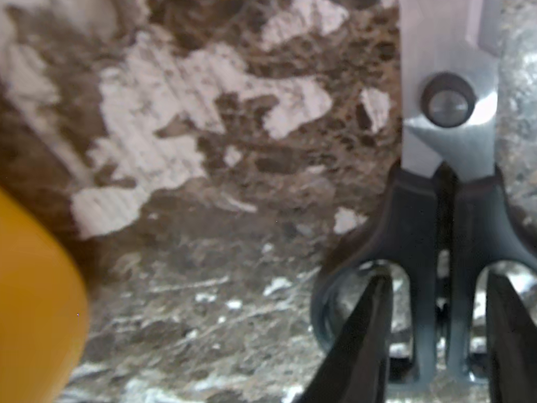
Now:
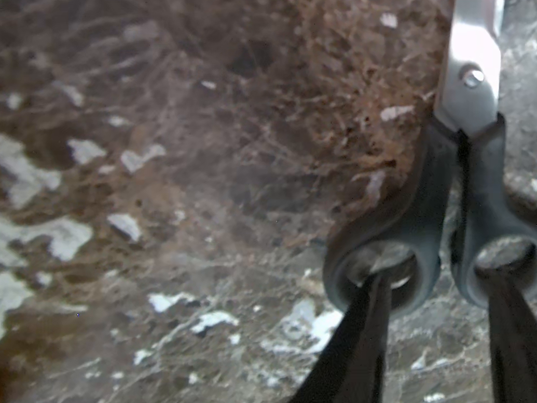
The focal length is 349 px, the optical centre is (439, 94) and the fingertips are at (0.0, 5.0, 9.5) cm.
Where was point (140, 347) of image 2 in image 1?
[282, 273]
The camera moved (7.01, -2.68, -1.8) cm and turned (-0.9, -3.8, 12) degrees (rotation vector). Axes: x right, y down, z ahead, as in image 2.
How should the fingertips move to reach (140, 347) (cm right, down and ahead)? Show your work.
Match in image 1: (282, 273)
Lens distortion: small
With the camera's turn undone = (282, 273) rotated by (0.9, 3.8, -12) degrees = (348, 287)
Shift in x = 348 − 140 = 208 px
Pixels from centre = 348 − 439 = -91 px
Depth = (focal length × move right − pixels from centre × move ahead) / shift = (349 × 7.01 − (-91) × (-1.8)) / 208 = (2446.49 − 163.8) / 208 = 2282.69 / 208 = 11.0 cm
Right of the camera ≈ -9.5 cm
Down from the camera ≈ 7.5 cm
Offset = (right, down, depth) − fingertips = (-9.5, 7.5, 11.0) − (0.0, 5.0, 9.5) = (-9.5, 2.5, 1.5) cm
Would closing now pinch that exact spot? no
